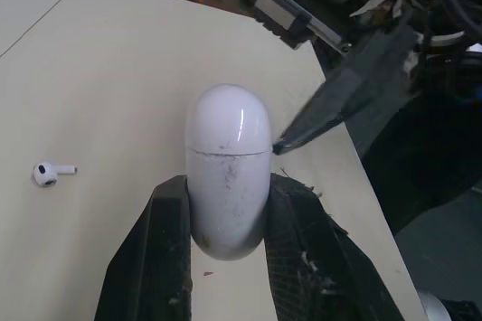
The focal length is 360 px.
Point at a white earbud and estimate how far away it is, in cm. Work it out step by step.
Location: (46, 173)
Opposite edges: (33, 174), (74, 174)
Size in pixels = 74 − 33 = 41 px
True size ≈ 2.8 cm
Depth = focal length × true size ÷ size in pixels = 360 × 2.8 ÷ 41 = 24.6 cm
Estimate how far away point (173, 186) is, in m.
0.085
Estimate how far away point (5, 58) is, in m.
0.359
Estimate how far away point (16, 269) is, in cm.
20.2
